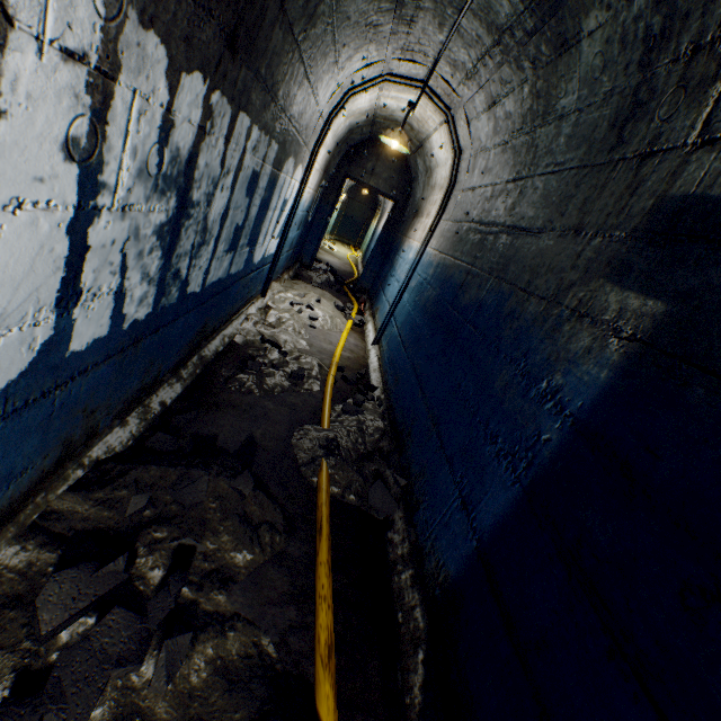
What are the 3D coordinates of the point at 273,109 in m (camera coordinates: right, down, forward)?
(-0.54, -1.56, 2.24)

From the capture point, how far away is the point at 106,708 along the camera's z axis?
1.06 meters

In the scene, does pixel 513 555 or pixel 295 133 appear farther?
pixel 295 133

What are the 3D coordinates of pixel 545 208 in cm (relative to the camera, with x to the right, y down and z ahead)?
(107, -88, 209)

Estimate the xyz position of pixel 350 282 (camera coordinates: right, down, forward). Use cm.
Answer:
(-25, -203, 937)

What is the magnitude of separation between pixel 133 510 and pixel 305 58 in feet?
9.31

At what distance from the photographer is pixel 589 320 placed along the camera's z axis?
142 cm

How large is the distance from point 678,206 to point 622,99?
0.81 m

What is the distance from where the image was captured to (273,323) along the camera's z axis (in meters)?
4.38

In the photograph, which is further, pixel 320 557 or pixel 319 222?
pixel 319 222

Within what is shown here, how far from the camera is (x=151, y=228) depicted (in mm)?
1417

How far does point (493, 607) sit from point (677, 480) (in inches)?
30.5

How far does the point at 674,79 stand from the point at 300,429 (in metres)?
2.67

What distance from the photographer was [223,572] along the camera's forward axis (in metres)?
1.56

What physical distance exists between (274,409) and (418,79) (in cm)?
378

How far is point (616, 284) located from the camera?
4.46 ft

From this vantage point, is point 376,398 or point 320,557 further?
point 376,398

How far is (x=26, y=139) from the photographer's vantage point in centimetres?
77

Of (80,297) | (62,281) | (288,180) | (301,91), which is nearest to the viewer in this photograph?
(62,281)

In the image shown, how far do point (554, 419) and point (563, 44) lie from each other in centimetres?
214

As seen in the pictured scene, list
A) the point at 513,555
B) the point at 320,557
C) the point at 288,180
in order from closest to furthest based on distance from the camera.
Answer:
1. the point at 513,555
2. the point at 320,557
3. the point at 288,180

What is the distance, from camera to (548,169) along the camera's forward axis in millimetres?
2211

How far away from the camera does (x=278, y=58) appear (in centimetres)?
197
